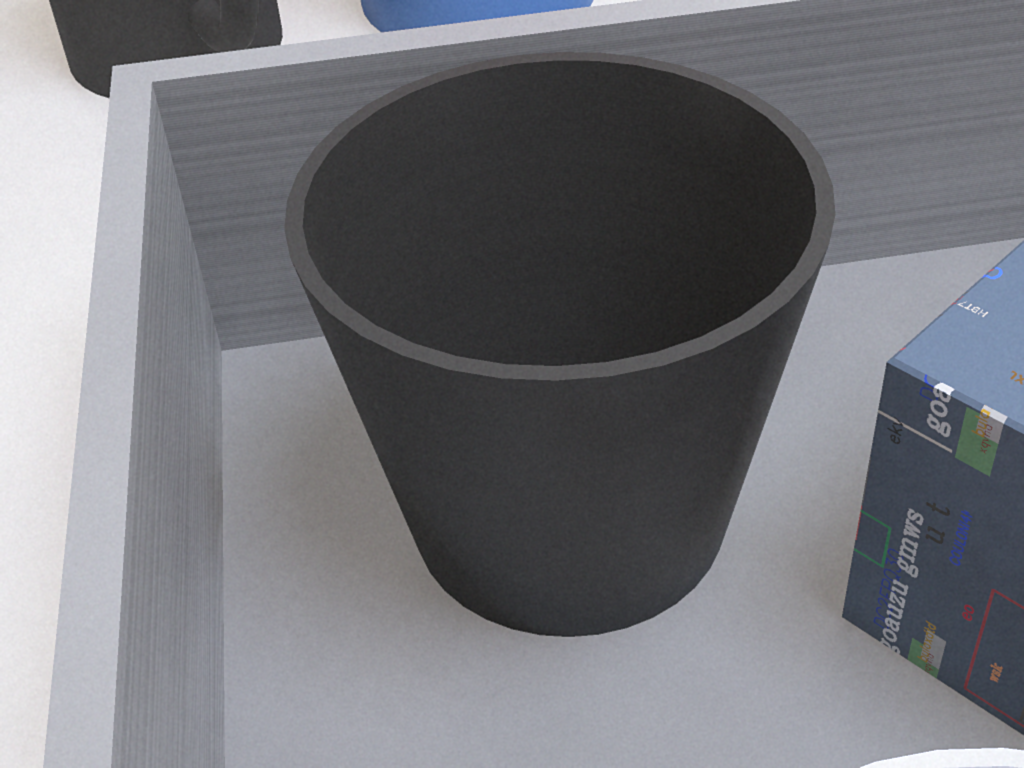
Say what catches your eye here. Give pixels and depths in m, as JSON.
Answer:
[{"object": "cup", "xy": [562, 271], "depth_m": 0.290}]

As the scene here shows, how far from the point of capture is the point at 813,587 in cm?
27.1

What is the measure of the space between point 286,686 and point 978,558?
125 mm

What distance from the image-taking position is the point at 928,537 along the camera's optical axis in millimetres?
235

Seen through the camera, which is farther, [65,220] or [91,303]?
[65,220]

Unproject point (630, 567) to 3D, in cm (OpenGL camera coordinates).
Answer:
(2.1, -3.2, -24.8)

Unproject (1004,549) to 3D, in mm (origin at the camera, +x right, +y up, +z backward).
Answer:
(78, -26, -224)

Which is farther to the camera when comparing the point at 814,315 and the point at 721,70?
the point at 814,315

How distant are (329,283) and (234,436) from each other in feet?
0.259

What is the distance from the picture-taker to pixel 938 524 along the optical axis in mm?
232

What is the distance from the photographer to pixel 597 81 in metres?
0.267

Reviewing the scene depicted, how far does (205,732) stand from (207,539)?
44 millimetres

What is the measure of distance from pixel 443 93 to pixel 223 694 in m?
0.118

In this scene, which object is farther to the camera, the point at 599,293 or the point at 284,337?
the point at 284,337

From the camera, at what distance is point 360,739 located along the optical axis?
252mm

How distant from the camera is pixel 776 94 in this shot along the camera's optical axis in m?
0.306

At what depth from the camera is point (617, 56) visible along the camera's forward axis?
26.5 centimetres

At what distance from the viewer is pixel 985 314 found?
0.226 m
